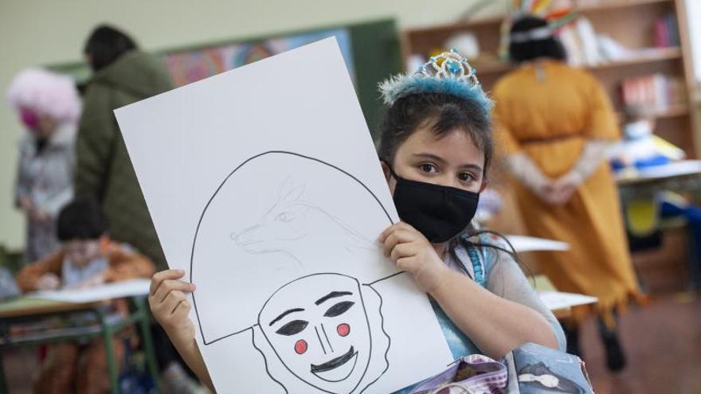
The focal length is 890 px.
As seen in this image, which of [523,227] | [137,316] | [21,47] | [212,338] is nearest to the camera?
[212,338]

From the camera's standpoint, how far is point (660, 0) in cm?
688

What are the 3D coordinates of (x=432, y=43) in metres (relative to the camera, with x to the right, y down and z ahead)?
(0.65, -1.21, 6.98)

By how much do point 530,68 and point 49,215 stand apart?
7.91 ft

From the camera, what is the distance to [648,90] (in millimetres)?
6754

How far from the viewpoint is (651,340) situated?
4.49 m

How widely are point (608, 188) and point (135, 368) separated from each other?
2.18 metres

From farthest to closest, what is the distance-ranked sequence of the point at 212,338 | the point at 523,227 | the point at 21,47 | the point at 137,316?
1. the point at 21,47
2. the point at 523,227
3. the point at 137,316
4. the point at 212,338

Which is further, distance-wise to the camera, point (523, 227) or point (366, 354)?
point (523, 227)

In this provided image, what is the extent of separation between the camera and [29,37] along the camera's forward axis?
7.05m

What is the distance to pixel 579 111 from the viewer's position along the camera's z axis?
3.84m

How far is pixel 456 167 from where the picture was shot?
1302mm

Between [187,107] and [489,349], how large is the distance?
54 cm

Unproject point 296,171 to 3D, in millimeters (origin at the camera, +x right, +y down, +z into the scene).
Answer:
(-75, -35, 1233)

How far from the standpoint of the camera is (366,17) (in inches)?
272

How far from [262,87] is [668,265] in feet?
19.8

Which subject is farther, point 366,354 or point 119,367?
point 119,367

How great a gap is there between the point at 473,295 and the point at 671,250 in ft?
19.4

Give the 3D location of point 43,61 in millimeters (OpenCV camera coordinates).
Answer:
(-2422, -1068, 7012)

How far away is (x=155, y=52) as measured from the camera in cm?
689

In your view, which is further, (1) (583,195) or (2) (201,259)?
(1) (583,195)

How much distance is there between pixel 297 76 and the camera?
122 cm

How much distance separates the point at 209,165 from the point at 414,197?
11.9 inches
